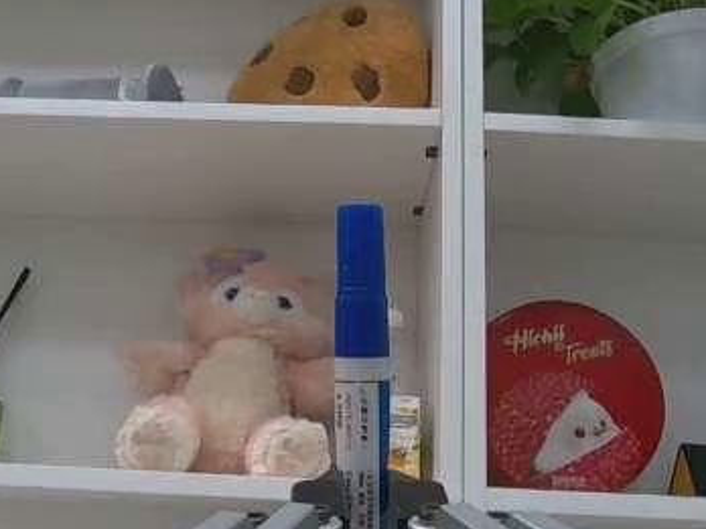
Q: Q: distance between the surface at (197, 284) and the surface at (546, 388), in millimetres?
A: 362 mm
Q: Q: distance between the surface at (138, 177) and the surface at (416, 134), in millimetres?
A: 283 mm
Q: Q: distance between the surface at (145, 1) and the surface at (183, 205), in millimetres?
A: 306 mm
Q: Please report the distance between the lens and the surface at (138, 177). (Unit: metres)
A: 0.792 m
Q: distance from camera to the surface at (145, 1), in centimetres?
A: 99.3 cm
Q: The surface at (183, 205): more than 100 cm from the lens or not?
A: no
